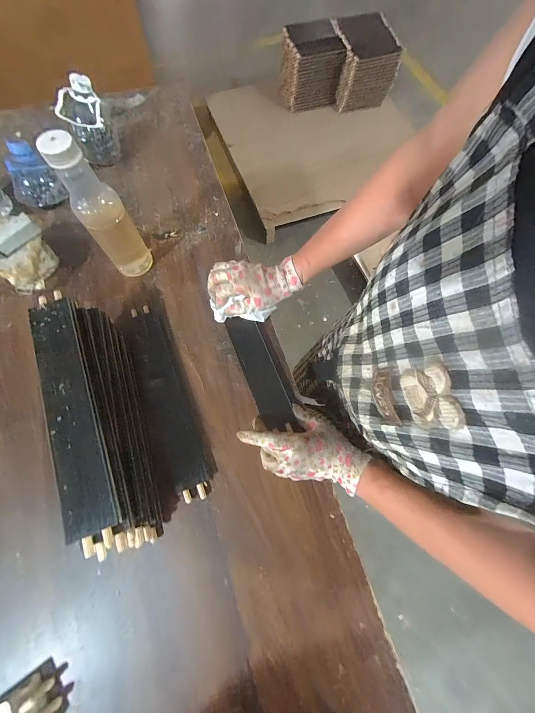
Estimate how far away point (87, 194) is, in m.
0.37
